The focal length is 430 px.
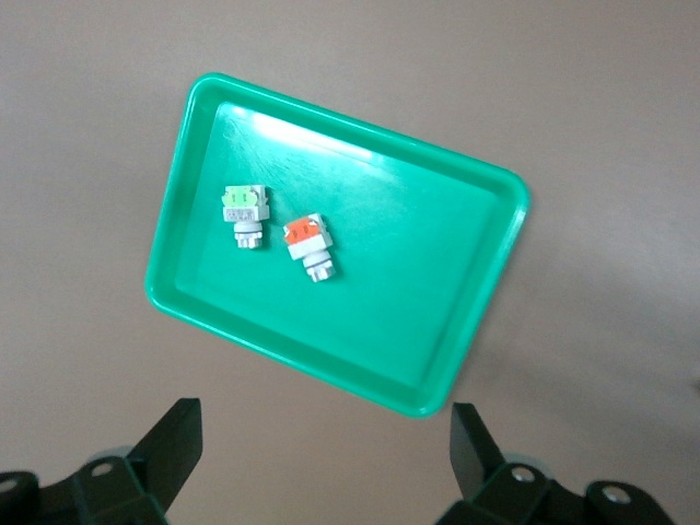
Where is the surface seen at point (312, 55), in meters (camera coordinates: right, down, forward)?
(-0.039, -0.202, 0.401)

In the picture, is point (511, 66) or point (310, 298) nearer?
point (511, 66)

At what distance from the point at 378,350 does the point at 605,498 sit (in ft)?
1.14

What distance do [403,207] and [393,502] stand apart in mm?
326

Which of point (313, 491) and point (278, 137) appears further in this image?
point (313, 491)

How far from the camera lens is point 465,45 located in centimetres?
37.5

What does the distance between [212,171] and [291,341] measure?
19.7cm

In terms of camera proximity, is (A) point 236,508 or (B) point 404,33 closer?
(B) point 404,33

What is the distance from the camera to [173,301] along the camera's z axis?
461 millimetres

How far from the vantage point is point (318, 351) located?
1.475ft

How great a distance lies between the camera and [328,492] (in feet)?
1.58

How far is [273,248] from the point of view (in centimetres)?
44.3

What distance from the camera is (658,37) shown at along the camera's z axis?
1.140 ft

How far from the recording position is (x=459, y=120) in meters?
0.39

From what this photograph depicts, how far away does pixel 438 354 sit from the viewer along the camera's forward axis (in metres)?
0.42

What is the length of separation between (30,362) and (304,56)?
0.50 metres

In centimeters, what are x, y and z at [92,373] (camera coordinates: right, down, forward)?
(-31.9, 13.0, 51.4)

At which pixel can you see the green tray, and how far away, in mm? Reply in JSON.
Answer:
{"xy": [482, 284], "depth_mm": 388}

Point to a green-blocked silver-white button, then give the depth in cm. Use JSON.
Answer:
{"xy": [245, 205], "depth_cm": 41.0}
